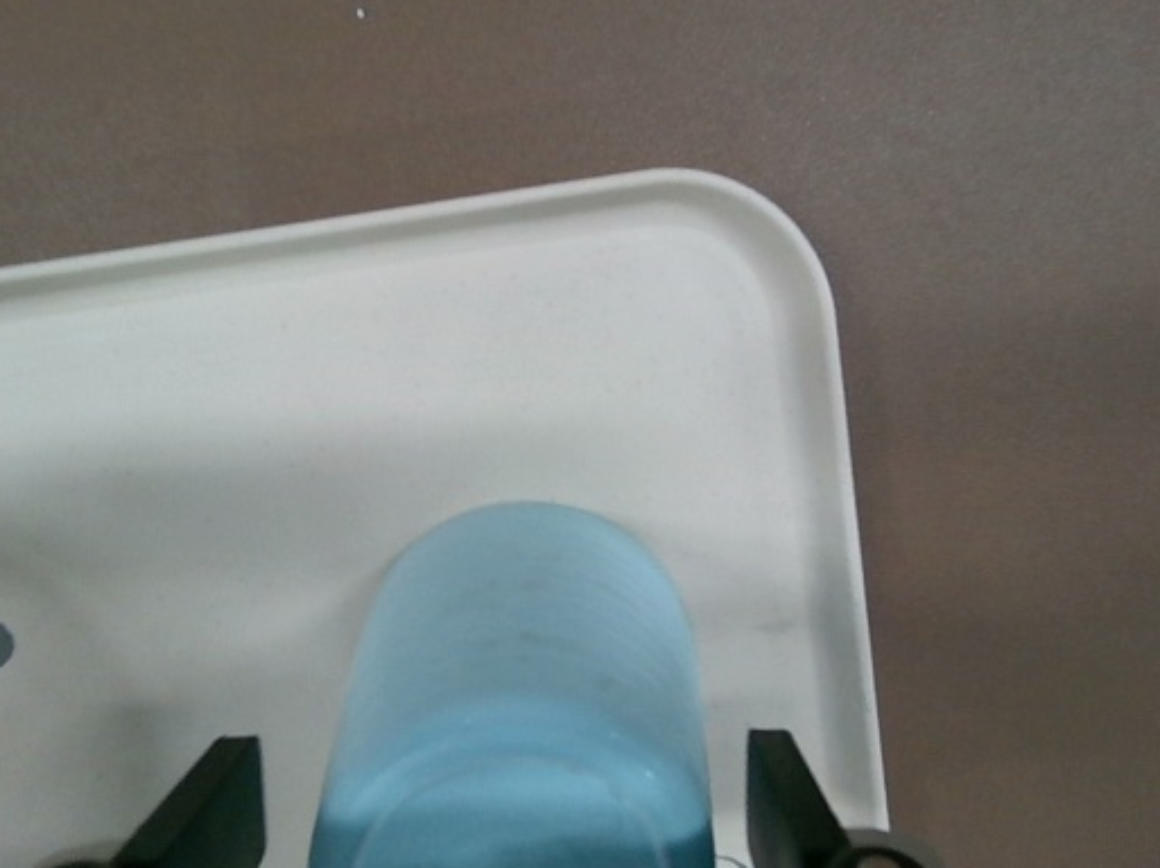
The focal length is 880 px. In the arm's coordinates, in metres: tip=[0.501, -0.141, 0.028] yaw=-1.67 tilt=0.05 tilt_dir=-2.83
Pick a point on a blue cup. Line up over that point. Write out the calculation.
Blue cup: pixel (518, 740)
Going straight down, the gripper lands at: (508, 754)
Error right in the image ~ 0.003 m
Error up in the image ~ 0.027 m
Image right, in the arm's axes = (cos(yaw), sin(yaw)) = (cos(-1.67), sin(-1.67)) = (-0.099, -0.995)
Image up, in the arm's axes = (-sin(yaw), cos(yaw)) = (0.995, -0.099)
Move = error right * image right + error up * image up = 0.003 * (-0.099, -0.995) + 0.027 * (0.995, -0.099) = (0.027, -0.006) m
New position = tip + move = (0.501, -0.141) + (0.027, -0.006) = (0.528, -0.147) m
Distance to move = sqrt(0.027**2 + (-0.006)**2) = 0.028 m
Lined up before moving (within 0.02 m)? 0.028 >= 0.02, so no
